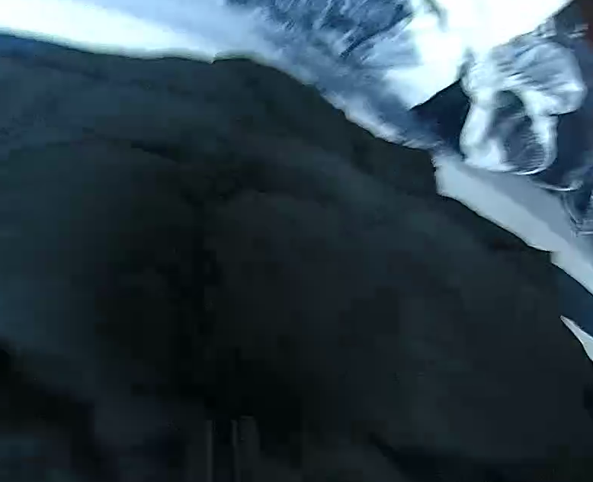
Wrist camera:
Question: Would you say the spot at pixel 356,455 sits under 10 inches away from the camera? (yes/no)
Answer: yes

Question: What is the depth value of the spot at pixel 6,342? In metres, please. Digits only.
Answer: 0.121

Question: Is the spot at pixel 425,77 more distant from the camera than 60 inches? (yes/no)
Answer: no

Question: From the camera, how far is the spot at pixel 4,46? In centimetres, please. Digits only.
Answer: 32.3

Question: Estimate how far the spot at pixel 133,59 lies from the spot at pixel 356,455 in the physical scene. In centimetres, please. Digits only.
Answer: 28.5

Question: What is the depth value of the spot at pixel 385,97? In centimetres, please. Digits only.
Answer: 59.8

